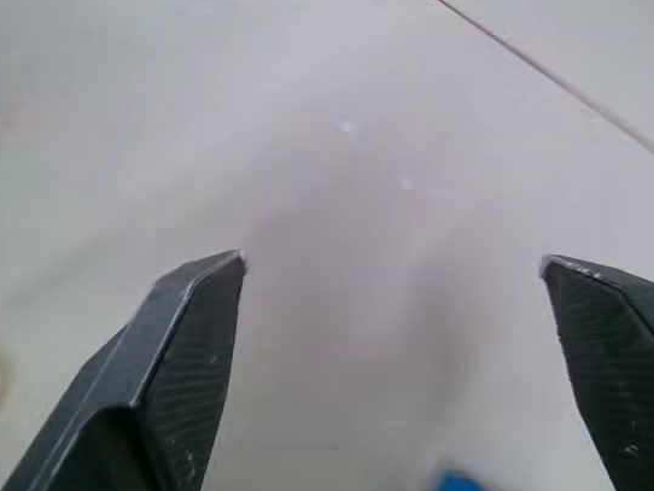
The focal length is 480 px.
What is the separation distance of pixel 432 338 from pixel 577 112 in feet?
0.42

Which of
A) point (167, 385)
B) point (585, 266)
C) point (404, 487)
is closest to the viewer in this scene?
point (167, 385)

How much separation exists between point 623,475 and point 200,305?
2.74 inches

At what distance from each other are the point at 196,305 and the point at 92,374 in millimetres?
17

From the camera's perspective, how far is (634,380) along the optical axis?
67mm

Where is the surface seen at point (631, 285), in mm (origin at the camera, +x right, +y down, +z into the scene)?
(48, 6, 72)

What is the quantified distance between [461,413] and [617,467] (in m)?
0.06

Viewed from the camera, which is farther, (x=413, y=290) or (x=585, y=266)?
(x=413, y=290)

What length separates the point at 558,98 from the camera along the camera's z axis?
0.20 metres

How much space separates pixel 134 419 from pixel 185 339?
0.01m

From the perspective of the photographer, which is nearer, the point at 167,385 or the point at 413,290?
the point at 167,385

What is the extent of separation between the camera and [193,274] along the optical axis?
7.9 centimetres

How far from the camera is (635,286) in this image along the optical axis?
0.07 m

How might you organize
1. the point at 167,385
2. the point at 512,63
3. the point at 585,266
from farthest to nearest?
the point at 512,63 > the point at 585,266 > the point at 167,385

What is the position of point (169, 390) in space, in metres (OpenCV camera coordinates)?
(-0.021, 0.019, 0.063)

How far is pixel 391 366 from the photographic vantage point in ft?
0.44

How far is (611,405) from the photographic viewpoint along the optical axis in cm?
7.3

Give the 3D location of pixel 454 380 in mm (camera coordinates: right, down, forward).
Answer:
(36, 38, 132)

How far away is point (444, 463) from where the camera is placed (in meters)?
0.12

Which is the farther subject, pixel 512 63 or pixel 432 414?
pixel 512 63

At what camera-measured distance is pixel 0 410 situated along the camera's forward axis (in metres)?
0.12

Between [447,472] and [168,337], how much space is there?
9.1cm

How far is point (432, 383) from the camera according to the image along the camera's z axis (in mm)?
133
